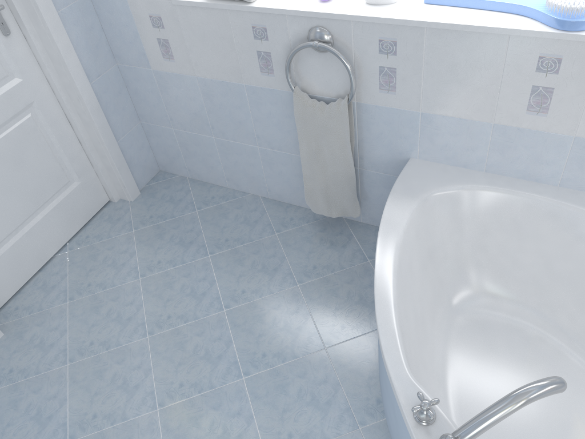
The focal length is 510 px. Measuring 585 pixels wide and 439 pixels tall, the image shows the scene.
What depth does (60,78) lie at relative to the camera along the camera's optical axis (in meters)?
2.25

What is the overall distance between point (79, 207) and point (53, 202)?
0.16 m

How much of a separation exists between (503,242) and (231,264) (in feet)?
3.80

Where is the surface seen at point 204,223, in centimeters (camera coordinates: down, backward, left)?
(2, -255, 44)

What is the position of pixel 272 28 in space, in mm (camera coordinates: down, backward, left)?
(-713, -1890, 76)

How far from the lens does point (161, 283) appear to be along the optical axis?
7.56 feet

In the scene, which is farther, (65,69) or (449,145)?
(65,69)

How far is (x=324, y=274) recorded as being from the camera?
7.30ft

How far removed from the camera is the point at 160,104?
2.50 metres

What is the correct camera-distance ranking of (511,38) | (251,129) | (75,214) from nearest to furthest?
(511,38)
(251,129)
(75,214)

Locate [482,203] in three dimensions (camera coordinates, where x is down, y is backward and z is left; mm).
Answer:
(-60, -1869, -701)

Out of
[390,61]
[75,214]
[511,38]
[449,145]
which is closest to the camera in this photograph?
[511,38]

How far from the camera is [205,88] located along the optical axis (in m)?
2.27

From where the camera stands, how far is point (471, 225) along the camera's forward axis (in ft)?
6.27

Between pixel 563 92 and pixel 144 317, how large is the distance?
70.7 inches

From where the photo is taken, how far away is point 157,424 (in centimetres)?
184

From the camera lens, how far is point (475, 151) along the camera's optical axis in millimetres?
1856

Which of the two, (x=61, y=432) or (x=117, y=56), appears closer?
(x=61, y=432)

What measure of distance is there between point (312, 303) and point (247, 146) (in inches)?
32.0

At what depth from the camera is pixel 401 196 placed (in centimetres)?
186

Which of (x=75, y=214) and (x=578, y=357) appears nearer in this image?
(x=578, y=357)

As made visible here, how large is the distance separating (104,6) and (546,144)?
1.88 m

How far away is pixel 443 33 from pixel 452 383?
1182 millimetres
